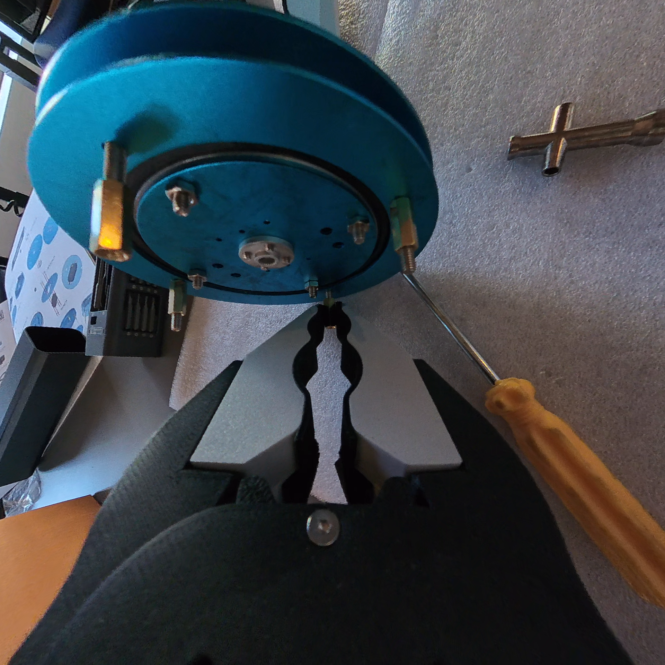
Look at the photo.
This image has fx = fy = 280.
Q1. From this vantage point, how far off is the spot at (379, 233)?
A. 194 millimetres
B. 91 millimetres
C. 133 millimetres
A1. B.

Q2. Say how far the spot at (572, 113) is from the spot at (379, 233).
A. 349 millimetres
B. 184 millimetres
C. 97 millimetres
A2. C.

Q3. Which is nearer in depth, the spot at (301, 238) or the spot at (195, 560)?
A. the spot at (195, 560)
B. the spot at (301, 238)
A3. A.

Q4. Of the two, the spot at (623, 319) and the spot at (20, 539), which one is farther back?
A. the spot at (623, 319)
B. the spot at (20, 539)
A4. B.

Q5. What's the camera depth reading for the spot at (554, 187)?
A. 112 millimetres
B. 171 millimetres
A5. A.

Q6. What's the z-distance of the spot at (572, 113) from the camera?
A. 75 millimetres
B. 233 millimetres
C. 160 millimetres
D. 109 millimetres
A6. D.

